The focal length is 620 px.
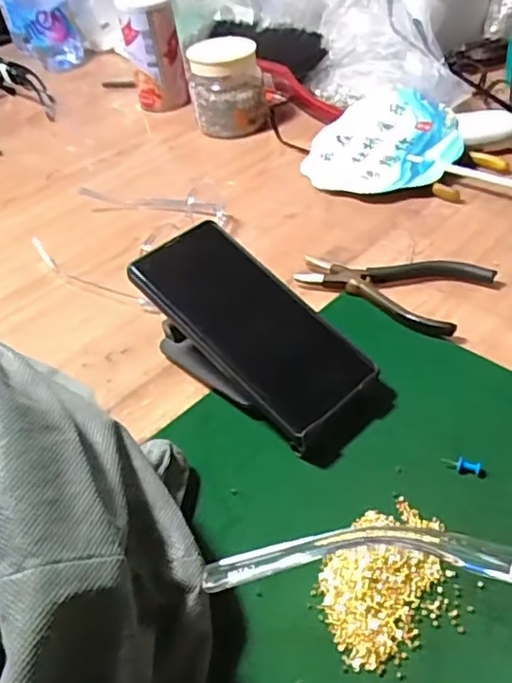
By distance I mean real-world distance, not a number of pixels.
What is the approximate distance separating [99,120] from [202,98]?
0.591 ft

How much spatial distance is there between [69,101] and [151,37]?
7.45 inches

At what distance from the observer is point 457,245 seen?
0.512 metres

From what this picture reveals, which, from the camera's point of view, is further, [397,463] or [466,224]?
[466,224]

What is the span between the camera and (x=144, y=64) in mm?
768

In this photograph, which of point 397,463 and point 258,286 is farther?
point 258,286

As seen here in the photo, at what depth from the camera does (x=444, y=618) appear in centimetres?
28.7

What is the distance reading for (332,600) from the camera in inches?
11.79

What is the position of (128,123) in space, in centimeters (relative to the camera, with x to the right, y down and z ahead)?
(-15.4, -26.6, 79.5)

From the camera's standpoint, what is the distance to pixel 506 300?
1.485 ft

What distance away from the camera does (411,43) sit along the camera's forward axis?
69.0cm

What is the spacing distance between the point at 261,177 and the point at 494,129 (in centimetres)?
23.3

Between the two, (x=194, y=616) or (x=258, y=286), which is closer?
(x=194, y=616)

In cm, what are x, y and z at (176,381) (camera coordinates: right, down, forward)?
(-5.4, 2.8, 43.8)

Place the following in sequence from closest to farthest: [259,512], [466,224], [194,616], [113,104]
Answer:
[194,616], [259,512], [466,224], [113,104]

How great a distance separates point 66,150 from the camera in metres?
0.755

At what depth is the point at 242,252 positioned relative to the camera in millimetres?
427

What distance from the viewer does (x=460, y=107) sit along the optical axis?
0.625 meters

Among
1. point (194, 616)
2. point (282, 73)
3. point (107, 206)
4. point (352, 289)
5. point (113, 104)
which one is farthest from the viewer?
point (113, 104)

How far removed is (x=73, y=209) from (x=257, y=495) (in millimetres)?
399

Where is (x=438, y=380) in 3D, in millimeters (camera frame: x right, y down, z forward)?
(119, 26, 396)

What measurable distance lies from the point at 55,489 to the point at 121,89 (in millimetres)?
758

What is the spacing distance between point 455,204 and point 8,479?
0.451 m
